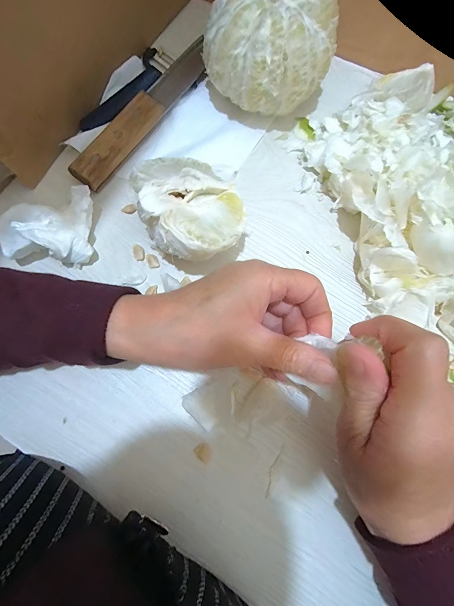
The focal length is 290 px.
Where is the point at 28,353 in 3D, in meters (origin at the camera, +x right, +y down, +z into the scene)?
(-0.139, 0.035, 0.203)

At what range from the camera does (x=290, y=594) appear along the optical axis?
216 millimetres

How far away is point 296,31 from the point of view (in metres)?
0.22

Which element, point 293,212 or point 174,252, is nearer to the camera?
point 174,252

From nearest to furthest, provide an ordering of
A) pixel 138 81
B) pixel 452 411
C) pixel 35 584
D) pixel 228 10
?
pixel 452 411
pixel 35 584
pixel 228 10
pixel 138 81

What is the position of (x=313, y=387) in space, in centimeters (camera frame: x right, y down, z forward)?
(5.6, 5.5, 19.5)

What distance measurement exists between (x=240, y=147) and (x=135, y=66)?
0.14 m

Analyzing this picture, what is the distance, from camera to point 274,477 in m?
0.23

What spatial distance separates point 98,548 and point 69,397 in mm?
105

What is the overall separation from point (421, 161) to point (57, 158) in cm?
33.3

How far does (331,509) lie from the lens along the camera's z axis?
22.9 cm

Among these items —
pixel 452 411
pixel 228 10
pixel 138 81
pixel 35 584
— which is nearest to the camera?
pixel 452 411

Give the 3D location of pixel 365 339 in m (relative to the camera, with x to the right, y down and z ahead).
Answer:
(0.073, 0.019, 0.156)

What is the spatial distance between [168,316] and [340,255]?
0.18m

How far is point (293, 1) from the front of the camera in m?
0.22

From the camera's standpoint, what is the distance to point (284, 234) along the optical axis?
0.28 m

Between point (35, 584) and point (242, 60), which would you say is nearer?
point (35, 584)

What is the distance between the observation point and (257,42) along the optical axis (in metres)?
0.23

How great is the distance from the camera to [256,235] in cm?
27.2

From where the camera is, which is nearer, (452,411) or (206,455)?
(452,411)

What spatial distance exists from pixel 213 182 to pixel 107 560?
262 mm

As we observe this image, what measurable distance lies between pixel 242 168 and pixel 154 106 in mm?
105

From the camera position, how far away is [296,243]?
0.27 m
